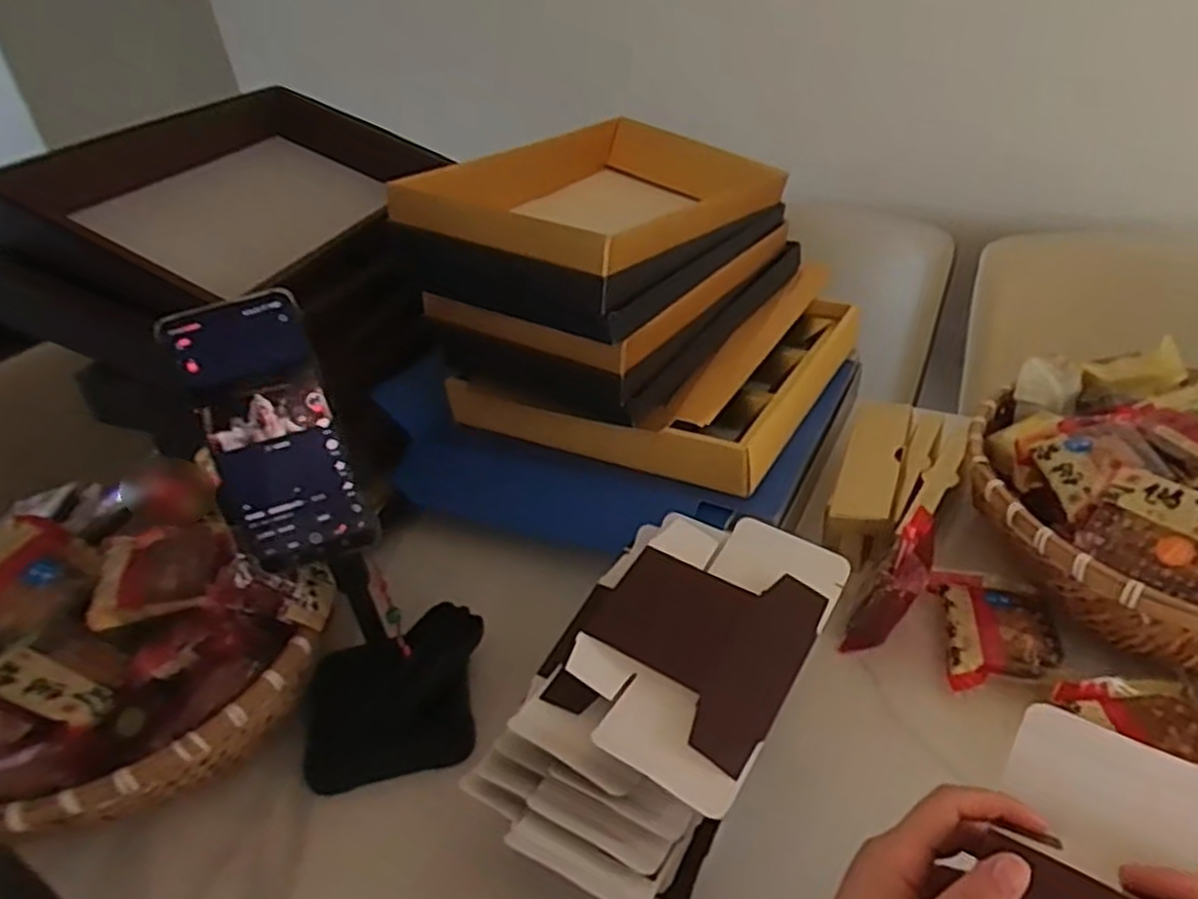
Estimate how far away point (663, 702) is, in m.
0.498
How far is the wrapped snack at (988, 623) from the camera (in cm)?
59.0
